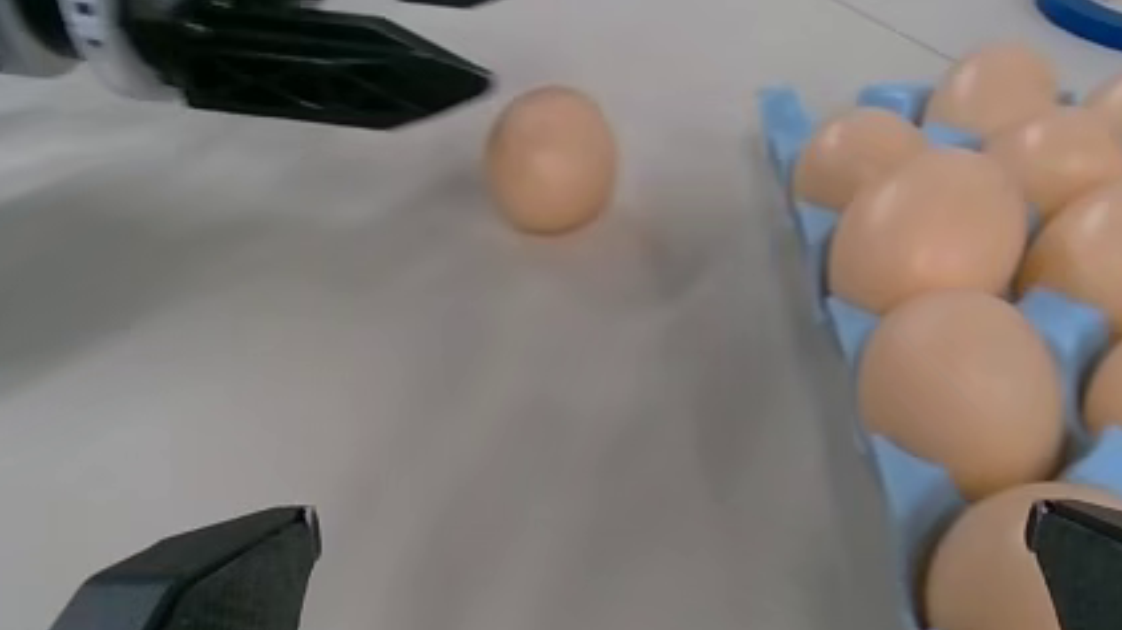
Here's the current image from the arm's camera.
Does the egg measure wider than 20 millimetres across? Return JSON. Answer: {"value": true}
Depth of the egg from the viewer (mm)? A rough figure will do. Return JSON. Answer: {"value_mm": 305}
